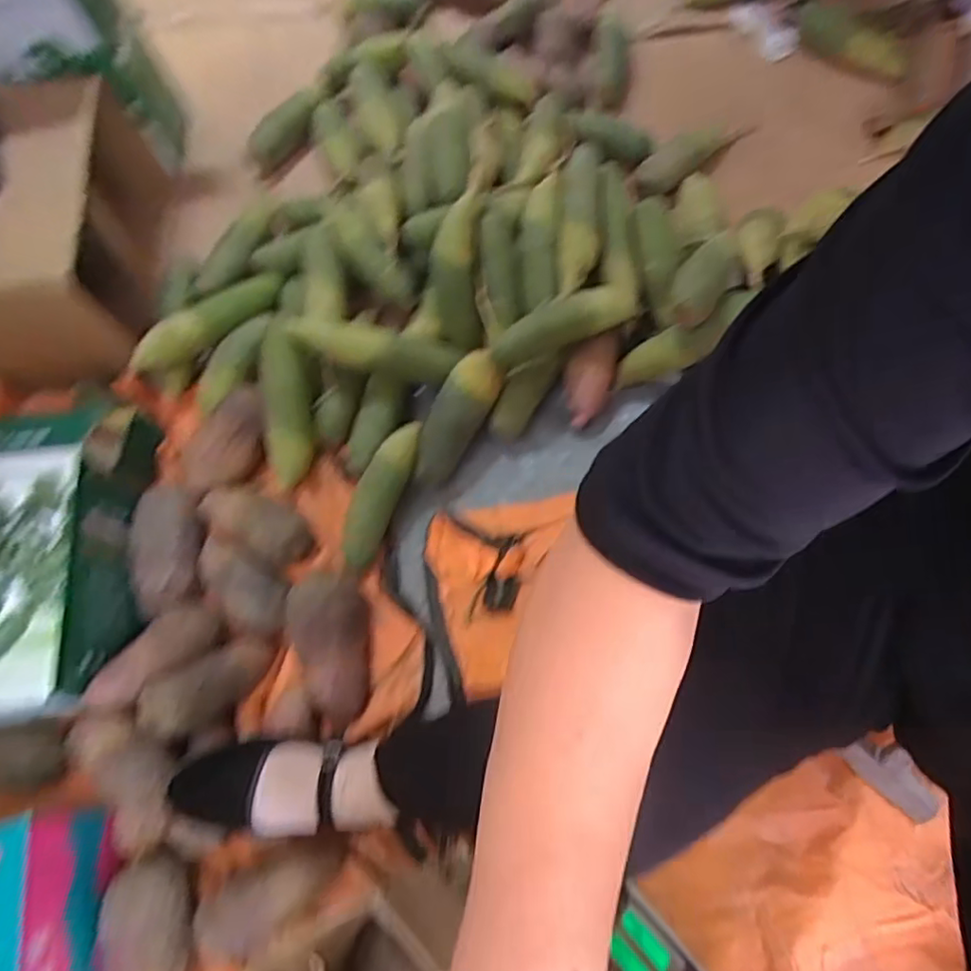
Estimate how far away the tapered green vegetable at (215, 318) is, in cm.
81.4
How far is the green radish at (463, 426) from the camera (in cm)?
77.3
